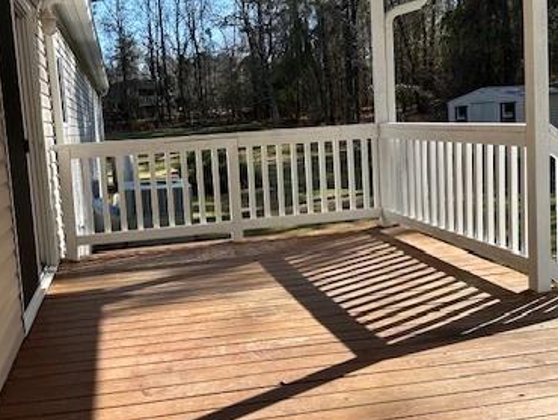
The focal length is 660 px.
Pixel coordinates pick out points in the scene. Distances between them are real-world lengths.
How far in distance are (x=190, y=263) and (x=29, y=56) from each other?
1917 mm

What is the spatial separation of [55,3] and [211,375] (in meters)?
3.78

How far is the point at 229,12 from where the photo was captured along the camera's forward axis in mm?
24126

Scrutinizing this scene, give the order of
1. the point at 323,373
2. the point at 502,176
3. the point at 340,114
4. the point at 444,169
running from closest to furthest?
the point at 323,373 < the point at 502,176 < the point at 444,169 < the point at 340,114

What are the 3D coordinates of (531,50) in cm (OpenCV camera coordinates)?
(139, -88, 365)

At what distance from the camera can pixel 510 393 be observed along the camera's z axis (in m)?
2.54

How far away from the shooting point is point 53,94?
5510 millimetres

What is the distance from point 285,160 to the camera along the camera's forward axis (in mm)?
19761

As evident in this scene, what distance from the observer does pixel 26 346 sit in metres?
3.31

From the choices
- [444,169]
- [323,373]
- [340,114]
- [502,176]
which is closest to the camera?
[323,373]

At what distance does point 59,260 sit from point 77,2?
2.45 metres

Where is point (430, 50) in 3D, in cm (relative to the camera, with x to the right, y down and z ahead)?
(529, -556, 2301)

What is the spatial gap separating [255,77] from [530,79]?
2042cm

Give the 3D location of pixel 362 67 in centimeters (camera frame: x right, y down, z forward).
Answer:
(271, -462, 2129)

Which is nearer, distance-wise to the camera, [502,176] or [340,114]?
[502,176]

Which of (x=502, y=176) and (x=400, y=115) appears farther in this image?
(x=400, y=115)

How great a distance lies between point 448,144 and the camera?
4.81 m

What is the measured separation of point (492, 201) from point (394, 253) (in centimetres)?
94

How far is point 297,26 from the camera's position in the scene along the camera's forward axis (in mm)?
22501

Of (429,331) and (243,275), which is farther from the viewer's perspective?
(243,275)

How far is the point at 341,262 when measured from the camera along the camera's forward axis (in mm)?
4824

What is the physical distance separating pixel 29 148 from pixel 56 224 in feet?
3.69

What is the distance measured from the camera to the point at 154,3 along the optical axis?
2484 cm
